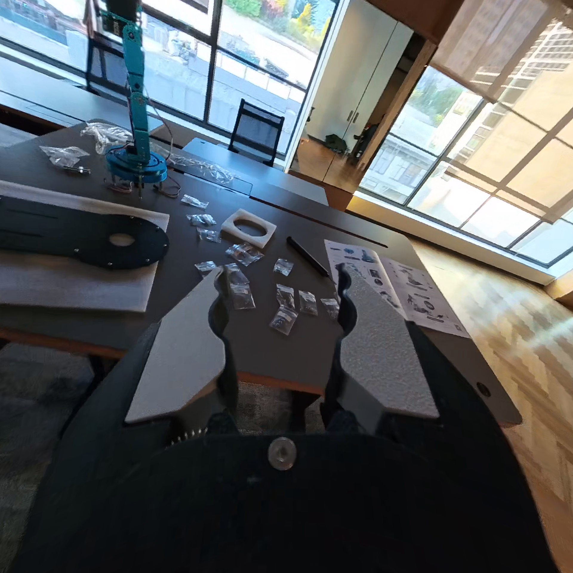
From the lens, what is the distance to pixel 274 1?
255.8 centimetres

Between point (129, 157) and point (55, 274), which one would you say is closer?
point (55, 274)

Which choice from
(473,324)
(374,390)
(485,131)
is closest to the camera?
(374,390)

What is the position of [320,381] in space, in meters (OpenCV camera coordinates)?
(0.059, 0.162, 0.409)

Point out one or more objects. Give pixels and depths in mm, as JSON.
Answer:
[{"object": "base plate", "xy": [80, 235], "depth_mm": 424}, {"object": "black screwdriver", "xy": [307, 255], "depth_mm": 642}, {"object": "table", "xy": [263, 347], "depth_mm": 415}, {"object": "open instruction booklet", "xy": [400, 288], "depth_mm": 718}]

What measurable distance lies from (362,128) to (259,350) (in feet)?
10.523

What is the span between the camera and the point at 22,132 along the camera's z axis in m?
2.304

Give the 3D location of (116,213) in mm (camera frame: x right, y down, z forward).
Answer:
(-357, -153, 506)

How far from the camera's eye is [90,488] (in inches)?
1.91

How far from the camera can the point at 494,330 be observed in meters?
3.010

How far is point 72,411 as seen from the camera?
1.059m

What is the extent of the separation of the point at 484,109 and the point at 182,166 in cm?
429.3

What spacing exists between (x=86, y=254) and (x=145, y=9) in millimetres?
3841

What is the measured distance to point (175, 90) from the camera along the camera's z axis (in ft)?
10.058

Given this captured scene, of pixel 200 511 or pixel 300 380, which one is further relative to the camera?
pixel 300 380

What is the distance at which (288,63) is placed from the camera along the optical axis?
9.529ft

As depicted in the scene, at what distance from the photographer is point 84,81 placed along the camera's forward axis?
287.7 centimetres

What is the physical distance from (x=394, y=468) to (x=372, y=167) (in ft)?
14.102
